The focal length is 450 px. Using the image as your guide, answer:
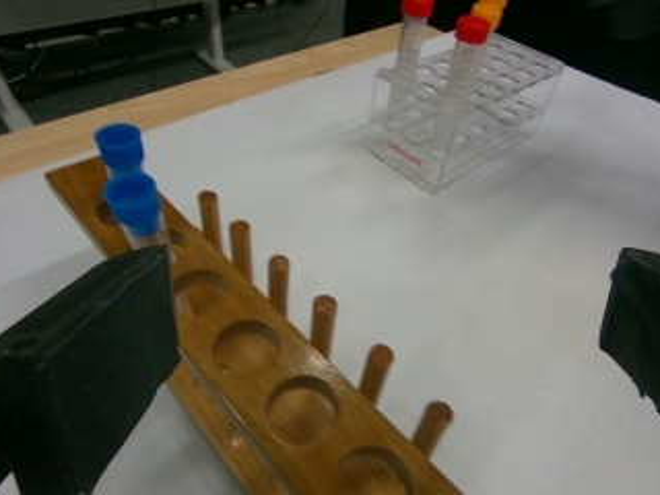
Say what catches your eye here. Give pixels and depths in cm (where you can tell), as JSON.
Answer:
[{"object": "clear rack", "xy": [467, 114]}, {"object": "wooden rack", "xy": [260, 380], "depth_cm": 14.4}]

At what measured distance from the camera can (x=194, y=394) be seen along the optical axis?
0.698 ft

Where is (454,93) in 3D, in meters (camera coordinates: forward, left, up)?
(0.310, -0.088, 0.108)

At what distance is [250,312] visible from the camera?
0.16 metres

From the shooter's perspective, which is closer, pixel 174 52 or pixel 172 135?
pixel 172 135

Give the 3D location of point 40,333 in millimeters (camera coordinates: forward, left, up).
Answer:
(59, 38, -11)

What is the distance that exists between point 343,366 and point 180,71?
1.82 m

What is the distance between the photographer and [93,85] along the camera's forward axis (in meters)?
1.67

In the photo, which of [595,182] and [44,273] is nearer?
[44,273]

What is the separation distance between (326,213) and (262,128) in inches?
4.96

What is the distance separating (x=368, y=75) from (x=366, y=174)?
0.19 m

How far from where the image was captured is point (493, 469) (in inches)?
8.29

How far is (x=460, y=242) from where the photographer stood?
320 millimetres

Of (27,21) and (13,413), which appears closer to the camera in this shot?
(13,413)

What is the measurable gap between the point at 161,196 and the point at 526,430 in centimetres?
21.2

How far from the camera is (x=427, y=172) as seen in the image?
1.157 feet

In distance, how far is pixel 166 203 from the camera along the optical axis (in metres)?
0.20

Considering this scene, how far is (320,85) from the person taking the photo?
1.559ft
